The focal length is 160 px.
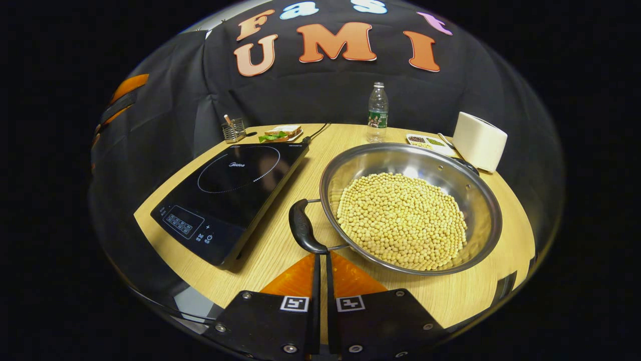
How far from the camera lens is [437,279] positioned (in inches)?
5.31

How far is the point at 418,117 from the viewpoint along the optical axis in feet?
2.00

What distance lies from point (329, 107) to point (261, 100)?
382 mm

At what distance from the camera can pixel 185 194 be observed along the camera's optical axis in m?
0.23

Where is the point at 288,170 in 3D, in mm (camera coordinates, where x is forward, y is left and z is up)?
(280, 60, 28)

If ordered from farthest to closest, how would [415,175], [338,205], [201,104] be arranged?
[201,104] → [415,175] → [338,205]

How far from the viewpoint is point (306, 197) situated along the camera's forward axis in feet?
0.95

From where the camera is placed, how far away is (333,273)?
103mm

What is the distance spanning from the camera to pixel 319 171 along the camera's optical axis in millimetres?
362

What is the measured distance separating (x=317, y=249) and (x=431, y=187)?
10.04 inches

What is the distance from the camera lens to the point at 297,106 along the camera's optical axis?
70.5 centimetres

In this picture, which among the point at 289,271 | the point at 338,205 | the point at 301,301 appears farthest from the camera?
the point at 338,205

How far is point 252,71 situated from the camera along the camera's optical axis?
590 mm

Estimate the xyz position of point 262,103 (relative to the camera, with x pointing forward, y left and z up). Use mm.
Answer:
(722, 325, 499)

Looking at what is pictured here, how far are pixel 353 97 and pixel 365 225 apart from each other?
668mm

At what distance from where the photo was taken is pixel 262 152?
1.123 ft

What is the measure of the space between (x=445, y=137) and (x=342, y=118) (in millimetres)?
512

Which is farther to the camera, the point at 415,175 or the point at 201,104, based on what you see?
the point at 201,104

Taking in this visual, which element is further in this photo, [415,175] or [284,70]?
[284,70]

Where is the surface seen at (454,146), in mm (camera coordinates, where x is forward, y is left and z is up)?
(395, -461, 149)

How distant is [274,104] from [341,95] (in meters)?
0.35

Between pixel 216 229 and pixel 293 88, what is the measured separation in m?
0.76
